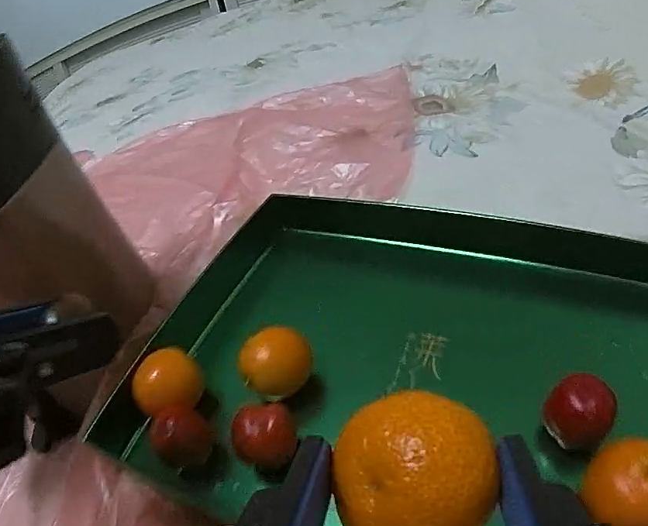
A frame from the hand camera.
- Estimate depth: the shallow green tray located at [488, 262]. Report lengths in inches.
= 11.5
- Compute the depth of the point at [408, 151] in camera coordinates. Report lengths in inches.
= 15.7
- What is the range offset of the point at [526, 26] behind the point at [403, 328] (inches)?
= 11.6
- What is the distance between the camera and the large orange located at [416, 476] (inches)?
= 3.6
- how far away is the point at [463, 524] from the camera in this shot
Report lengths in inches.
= 3.5
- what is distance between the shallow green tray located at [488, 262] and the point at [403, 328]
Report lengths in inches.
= 2.9
